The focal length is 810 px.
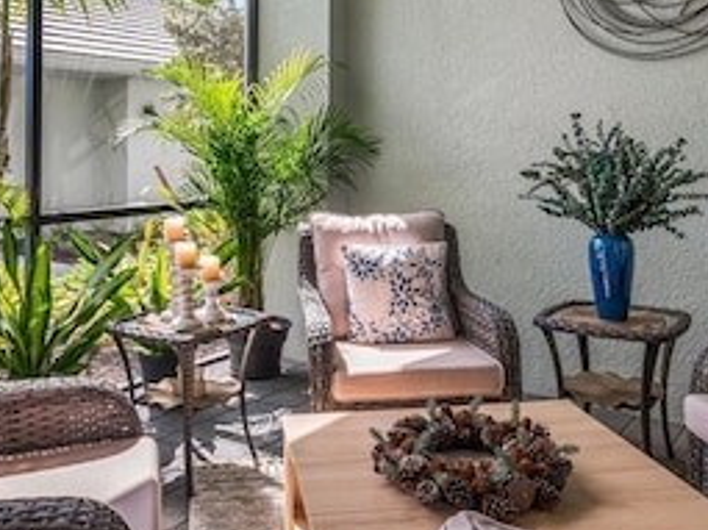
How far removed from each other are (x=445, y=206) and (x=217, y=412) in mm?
1571

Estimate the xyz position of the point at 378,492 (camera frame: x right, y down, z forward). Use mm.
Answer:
(50, 505, 1971)

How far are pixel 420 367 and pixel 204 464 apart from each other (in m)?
0.92

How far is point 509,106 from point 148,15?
1933 mm

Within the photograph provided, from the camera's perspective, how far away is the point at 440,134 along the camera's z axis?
4.32 metres

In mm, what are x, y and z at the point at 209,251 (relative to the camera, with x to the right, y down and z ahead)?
(-783, -91, 4364)

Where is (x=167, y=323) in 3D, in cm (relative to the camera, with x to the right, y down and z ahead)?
(-69, 20, 303)

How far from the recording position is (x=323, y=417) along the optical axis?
2501 mm

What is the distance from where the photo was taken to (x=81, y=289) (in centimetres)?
318

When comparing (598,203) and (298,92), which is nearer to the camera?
(598,203)

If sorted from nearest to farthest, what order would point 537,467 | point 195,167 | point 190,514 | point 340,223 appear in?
1. point 537,467
2. point 190,514
3. point 340,223
4. point 195,167

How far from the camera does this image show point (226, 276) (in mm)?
4225

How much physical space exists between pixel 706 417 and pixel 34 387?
1931 millimetres

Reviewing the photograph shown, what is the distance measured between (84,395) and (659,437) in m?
2.46

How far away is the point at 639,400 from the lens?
3.24 m

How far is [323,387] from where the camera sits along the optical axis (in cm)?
304

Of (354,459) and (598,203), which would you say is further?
(598,203)

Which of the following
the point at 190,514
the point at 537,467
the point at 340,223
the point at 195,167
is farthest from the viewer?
the point at 195,167

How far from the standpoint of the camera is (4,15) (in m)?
3.22

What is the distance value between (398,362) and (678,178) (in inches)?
50.8

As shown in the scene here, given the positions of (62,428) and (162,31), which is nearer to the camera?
(62,428)

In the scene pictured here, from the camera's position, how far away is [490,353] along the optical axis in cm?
318

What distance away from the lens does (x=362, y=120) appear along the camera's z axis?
4563 mm
